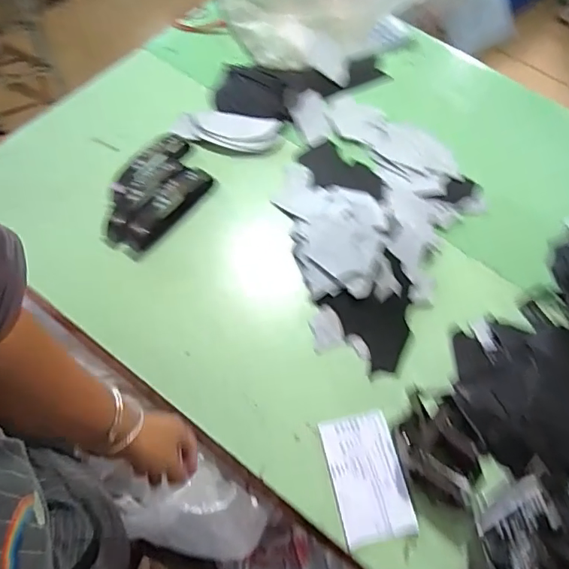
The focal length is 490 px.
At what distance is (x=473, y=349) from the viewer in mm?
833

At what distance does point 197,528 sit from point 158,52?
0.881 metres

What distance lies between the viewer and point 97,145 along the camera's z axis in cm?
88.0

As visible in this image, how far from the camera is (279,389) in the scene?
767 millimetres

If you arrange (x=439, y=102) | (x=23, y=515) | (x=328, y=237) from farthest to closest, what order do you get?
(x=439, y=102) → (x=328, y=237) → (x=23, y=515)

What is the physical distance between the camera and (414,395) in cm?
75.0

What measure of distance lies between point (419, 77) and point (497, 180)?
1.248 ft

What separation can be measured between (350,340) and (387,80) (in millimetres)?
653

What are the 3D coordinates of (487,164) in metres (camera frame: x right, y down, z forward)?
(0.569, -0.342, 1.345)

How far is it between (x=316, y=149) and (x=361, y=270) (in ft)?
0.983

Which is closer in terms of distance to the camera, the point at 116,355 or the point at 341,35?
the point at 116,355

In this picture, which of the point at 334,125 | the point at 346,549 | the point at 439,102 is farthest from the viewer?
the point at 439,102

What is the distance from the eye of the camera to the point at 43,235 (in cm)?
79.0

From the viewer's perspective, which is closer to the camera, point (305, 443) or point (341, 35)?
point (305, 443)

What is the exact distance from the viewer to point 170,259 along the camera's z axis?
82.9 cm

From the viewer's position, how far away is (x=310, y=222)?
87.2cm

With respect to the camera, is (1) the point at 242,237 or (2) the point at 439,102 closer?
(1) the point at 242,237

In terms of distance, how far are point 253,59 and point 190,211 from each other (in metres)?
0.417

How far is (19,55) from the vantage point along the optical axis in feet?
5.320

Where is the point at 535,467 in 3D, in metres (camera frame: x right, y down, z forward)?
(0.348, 0.249, 0.714)

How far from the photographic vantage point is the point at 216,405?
744 mm

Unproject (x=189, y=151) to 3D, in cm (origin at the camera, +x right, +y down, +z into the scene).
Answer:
(-17.9, -25.3, 90.1)

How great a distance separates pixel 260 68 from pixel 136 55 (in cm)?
27.0
